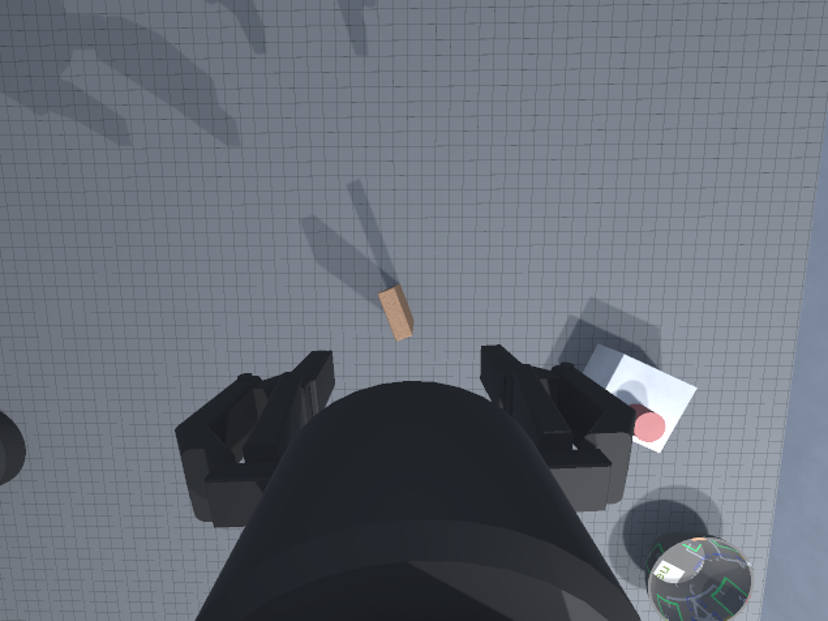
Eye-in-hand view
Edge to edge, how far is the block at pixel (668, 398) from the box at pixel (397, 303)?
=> Around 6.8 inches.
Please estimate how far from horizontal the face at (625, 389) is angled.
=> Around 0°.
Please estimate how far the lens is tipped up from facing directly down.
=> Around 6°.
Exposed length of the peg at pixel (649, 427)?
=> Around 0.8 inches.
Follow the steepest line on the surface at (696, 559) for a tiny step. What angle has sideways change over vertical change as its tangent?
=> Around 89°.
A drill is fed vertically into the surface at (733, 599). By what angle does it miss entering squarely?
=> Around 66°.
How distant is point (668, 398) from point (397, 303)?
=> Around 9.9 inches.
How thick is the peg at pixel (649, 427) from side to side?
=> Around 1.0 inches.
